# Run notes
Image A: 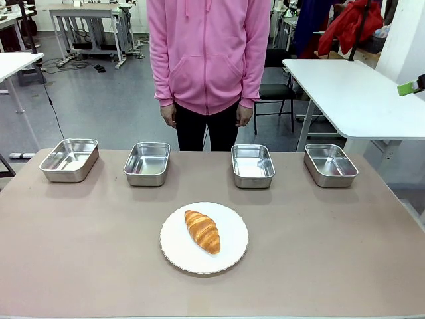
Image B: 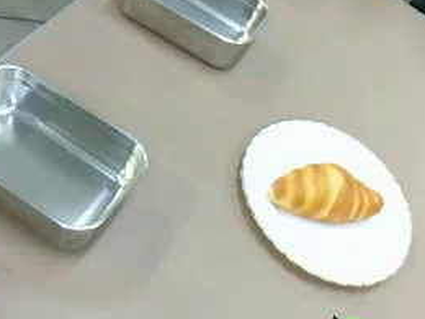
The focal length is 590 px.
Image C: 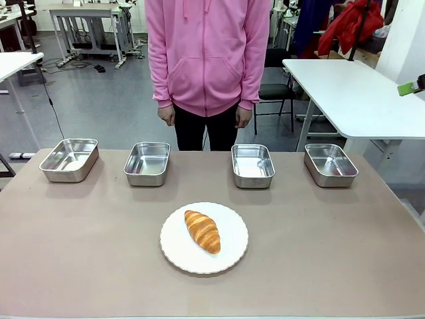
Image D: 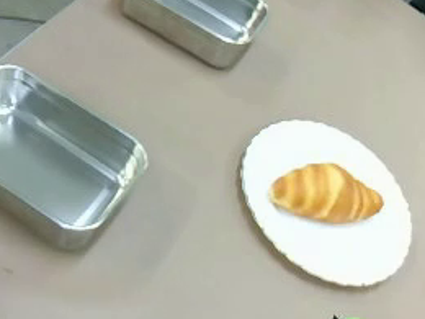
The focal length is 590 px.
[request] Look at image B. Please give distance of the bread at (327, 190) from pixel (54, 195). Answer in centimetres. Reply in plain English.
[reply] Straight line: 29 cm.
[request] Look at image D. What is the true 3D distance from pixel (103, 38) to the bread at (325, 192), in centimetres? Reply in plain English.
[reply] About 33 cm apart.
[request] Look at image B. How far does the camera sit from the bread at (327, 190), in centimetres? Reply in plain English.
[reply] 64 cm or so.
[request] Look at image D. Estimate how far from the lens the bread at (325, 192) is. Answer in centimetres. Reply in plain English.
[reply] Roughly 64 cm.
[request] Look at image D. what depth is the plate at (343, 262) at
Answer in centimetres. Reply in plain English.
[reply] The depth is 63 cm.
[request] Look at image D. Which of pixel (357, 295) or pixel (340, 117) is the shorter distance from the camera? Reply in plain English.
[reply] The closer one is pixel (357, 295).
